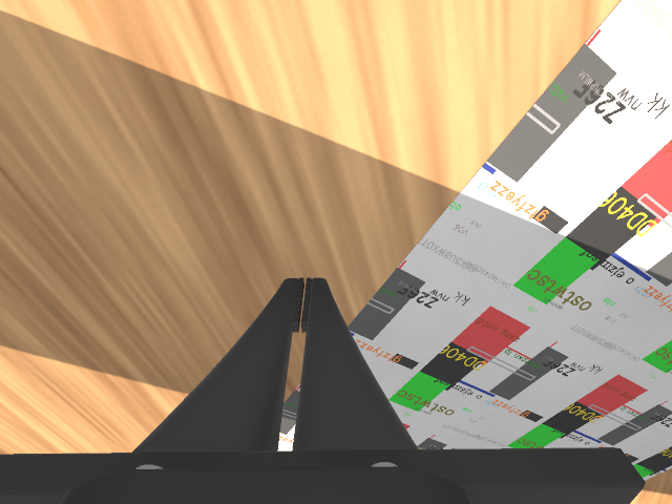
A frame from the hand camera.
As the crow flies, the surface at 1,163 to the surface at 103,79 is 41 millimetres.
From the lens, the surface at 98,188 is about 98 millimetres away.
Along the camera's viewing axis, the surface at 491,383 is 145 millimetres out.
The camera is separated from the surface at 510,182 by 98 millimetres.
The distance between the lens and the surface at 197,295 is 119 millimetres.
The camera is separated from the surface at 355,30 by 78 millimetres.
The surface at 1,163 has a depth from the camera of 94 millimetres.
